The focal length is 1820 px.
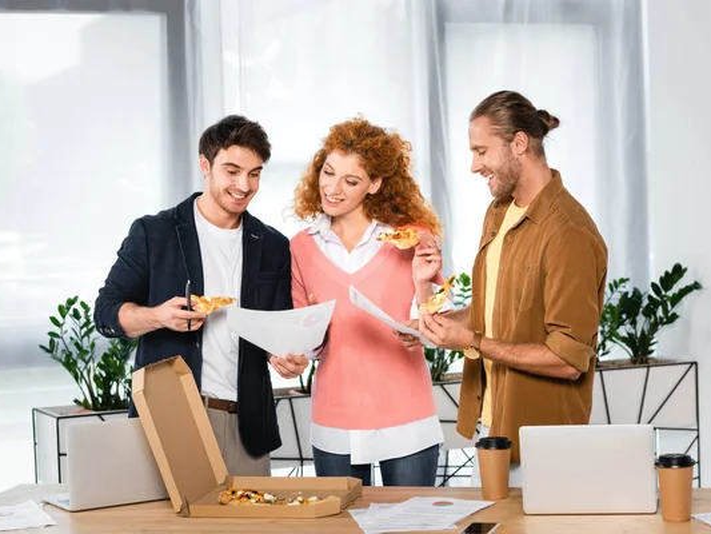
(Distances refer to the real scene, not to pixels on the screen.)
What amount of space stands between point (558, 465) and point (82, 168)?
452cm

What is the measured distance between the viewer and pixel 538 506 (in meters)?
3.76

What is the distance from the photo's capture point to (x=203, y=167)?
4.90 metres

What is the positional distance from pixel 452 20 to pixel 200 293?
13.9ft

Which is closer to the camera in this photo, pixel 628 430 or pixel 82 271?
pixel 628 430

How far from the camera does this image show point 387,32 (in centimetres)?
847

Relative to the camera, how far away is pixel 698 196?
8188 mm

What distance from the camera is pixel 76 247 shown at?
7.88 m

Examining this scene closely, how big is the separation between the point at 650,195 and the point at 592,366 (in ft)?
14.6

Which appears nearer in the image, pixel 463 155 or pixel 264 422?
pixel 264 422

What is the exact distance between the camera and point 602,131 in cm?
906

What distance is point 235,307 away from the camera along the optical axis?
434cm

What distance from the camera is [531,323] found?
441cm

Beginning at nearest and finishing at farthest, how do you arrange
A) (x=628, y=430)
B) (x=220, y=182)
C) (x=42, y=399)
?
(x=628, y=430) → (x=220, y=182) → (x=42, y=399)

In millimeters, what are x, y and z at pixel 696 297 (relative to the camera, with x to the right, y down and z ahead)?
(1543, 136, 8253)

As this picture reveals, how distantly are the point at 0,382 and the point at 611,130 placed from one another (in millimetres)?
3293

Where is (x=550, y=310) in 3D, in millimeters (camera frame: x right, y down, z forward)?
(458, 102, 4295)

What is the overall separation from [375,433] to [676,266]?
12.3 ft

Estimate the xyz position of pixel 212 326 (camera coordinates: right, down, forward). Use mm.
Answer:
(-370, 154, 4728)

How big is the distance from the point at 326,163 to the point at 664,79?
3910mm

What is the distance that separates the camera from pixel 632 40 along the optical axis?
905 centimetres

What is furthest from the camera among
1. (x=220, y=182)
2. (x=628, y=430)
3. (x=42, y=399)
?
(x=42, y=399)

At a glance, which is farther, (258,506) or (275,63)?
(275,63)
